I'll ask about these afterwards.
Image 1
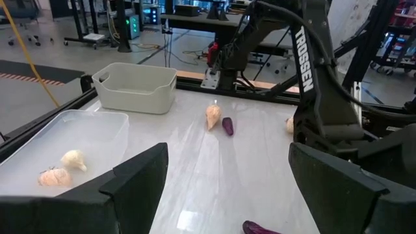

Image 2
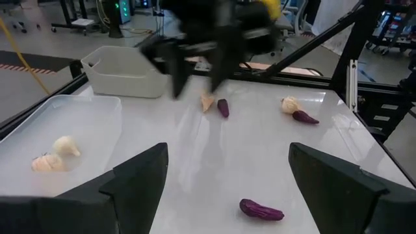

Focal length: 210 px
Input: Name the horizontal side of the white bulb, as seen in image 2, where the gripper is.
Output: left
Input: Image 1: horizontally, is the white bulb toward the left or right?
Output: left
